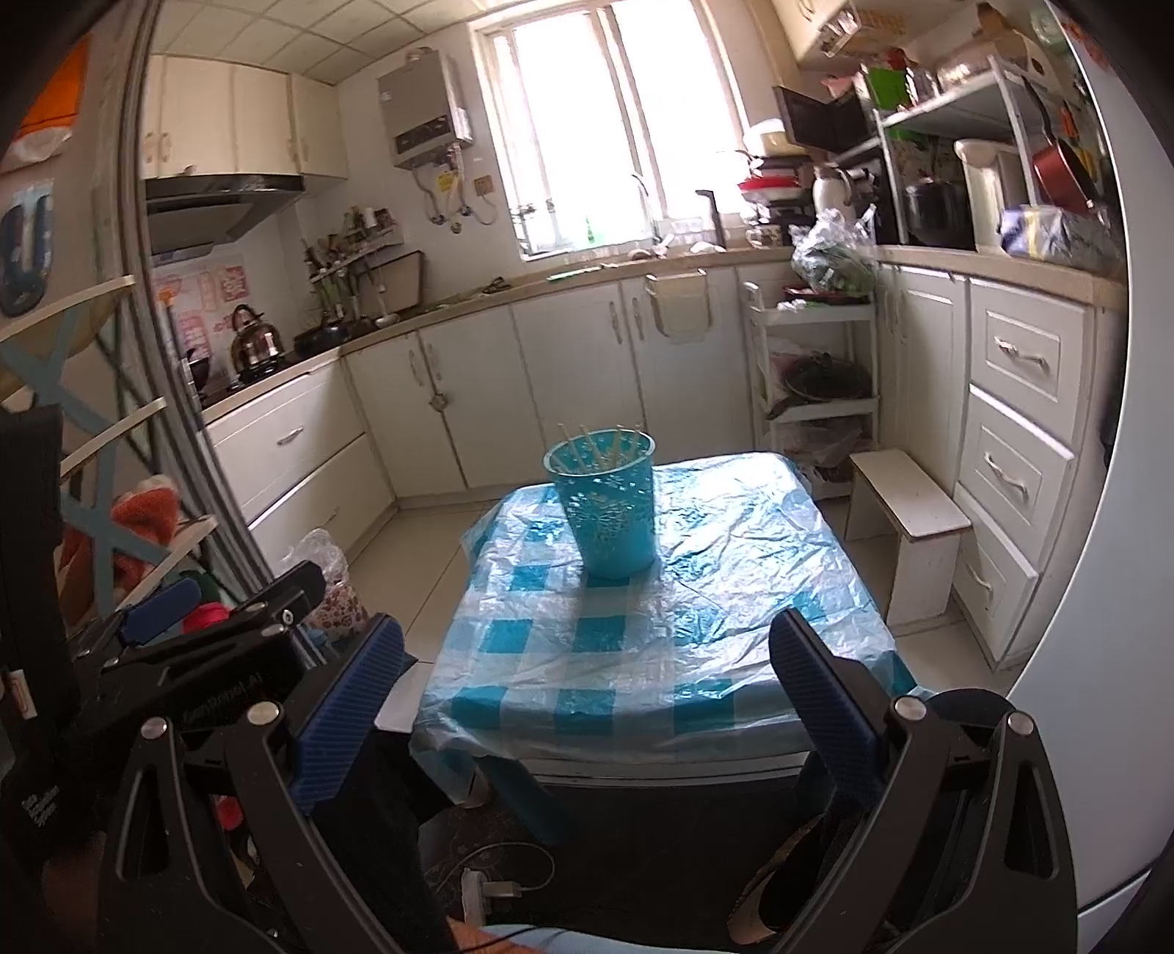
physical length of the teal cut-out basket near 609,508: 0.190 meters
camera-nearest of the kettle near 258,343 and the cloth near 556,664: the cloth
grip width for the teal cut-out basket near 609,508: 0.108 meters
